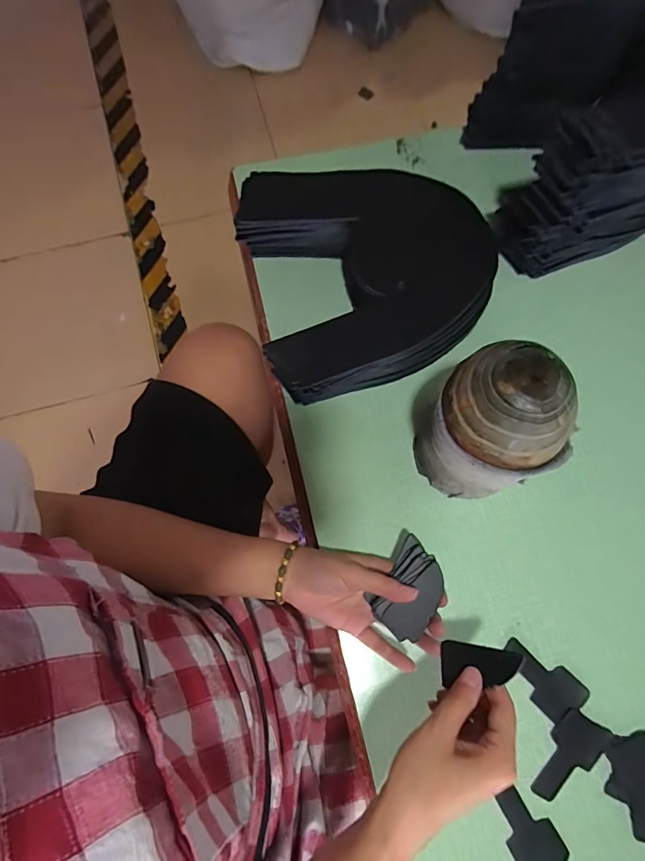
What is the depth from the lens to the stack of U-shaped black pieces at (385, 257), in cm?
46.0
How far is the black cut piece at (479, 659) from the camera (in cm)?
34.7
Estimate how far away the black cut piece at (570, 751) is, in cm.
40.5
